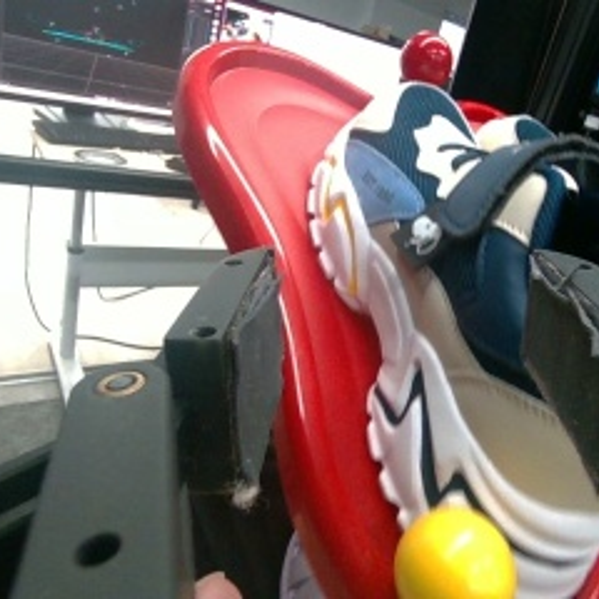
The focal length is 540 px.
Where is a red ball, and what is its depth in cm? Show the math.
Location: (425, 51)
Edges: (402, 51), (451, 62)
Size in the image = sqrt((451 - 402)**2 + (62 - 51)**2) = 50 px
Physical size ~ 2.9 cm
Distance from the camera = focal length * physical size / size in the image = 540 * 2.9 / 50 = 31.3 cm
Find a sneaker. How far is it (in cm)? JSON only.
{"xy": [470, 443], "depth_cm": 16.3}
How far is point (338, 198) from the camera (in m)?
0.221
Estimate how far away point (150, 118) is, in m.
1.543
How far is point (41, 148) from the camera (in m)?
1.218
